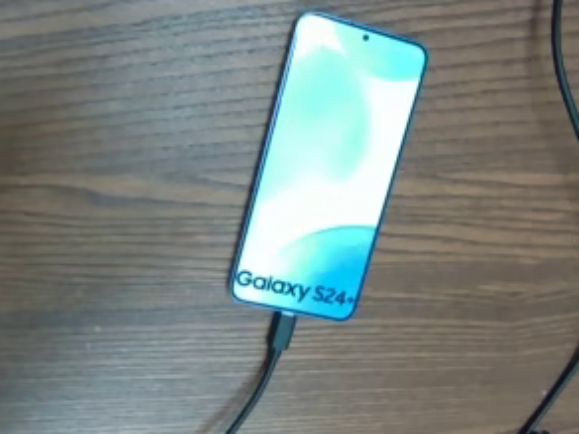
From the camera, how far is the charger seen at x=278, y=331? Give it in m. 0.367
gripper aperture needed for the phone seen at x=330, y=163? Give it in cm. 7.6
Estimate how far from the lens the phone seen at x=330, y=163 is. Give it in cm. 34.9
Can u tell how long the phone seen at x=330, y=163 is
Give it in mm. 158
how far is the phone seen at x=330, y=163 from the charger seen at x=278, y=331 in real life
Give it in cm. 9.9
